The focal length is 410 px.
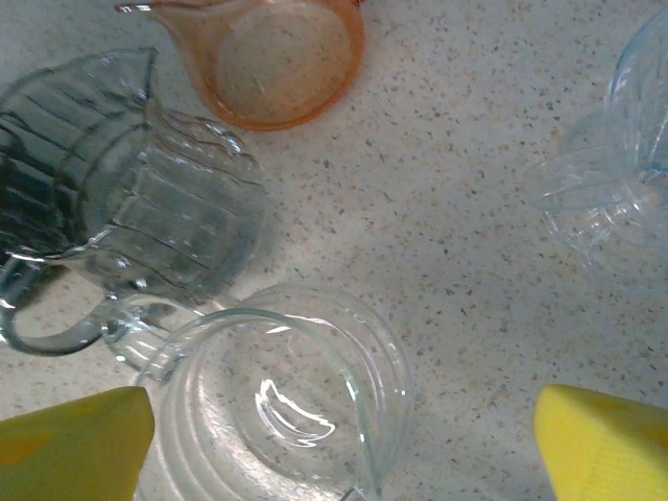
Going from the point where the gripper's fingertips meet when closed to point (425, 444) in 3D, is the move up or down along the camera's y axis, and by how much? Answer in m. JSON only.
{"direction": "down", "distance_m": 0.059}

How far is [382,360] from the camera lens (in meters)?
0.210

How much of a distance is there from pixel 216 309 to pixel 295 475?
0.318 feet

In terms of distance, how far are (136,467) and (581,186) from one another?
222mm

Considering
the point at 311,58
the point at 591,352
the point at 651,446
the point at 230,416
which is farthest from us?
the point at 311,58

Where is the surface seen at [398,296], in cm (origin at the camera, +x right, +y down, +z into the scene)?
(3.3, 2.2, 21.4)

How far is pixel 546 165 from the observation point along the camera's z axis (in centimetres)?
21.2

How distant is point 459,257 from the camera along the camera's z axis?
0.212m

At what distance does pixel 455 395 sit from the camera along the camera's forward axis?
20.2 centimetres

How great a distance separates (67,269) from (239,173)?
0.123 m

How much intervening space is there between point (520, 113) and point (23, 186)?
26.9 cm

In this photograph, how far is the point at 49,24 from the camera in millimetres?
282

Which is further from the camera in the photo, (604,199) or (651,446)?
(604,199)

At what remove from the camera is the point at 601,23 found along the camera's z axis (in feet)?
0.719

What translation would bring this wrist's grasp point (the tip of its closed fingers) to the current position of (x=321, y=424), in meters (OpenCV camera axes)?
(-0.008, 0.053, 0.117)

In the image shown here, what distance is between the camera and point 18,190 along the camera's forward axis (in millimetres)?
213

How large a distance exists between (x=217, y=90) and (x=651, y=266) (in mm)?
256

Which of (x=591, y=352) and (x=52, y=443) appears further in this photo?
(x=591, y=352)

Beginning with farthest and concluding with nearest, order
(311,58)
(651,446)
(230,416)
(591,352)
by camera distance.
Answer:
1. (311,58)
2. (230,416)
3. (591,352)
4. (651,446)

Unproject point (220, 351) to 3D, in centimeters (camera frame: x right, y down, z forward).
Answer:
(-6.3, 5.3, 22.5)

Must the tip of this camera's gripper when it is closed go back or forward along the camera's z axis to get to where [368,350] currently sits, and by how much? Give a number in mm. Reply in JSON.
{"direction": "forward", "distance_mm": 119}

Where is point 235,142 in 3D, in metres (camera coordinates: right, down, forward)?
(-0.060, -0.067, 0.244)

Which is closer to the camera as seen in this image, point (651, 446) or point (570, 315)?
point (651, 446)

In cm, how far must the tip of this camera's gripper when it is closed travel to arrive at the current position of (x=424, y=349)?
12.4

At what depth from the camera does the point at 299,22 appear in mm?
250

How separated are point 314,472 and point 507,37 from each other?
25.7 cm

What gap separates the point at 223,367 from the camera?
0.732ft
